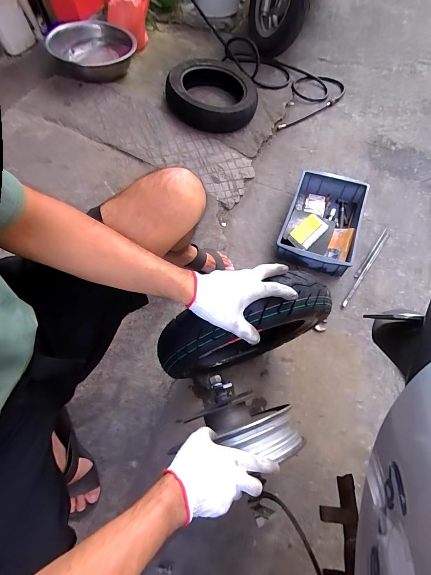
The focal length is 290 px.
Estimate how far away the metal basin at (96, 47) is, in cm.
127.4
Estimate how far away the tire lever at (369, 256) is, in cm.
98.7
